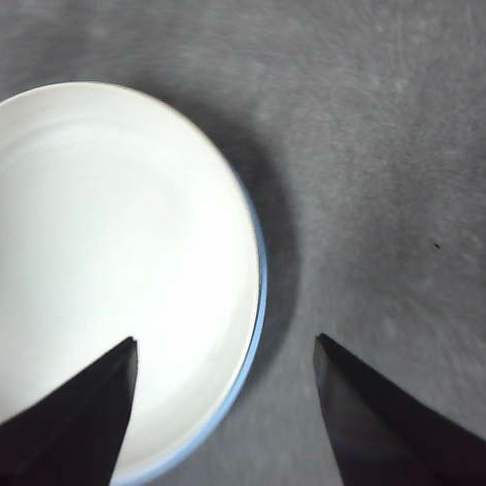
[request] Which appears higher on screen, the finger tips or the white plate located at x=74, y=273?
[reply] The white plate located at x=74, y=273.
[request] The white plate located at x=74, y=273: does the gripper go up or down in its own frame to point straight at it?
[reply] Down.
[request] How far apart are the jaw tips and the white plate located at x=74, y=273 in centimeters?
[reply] 15.6 cm.
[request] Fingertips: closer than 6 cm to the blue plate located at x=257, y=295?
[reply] Nope.
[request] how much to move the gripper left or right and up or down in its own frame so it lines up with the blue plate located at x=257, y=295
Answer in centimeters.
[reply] Right: 1.4 cm, down: 2.2 cm.
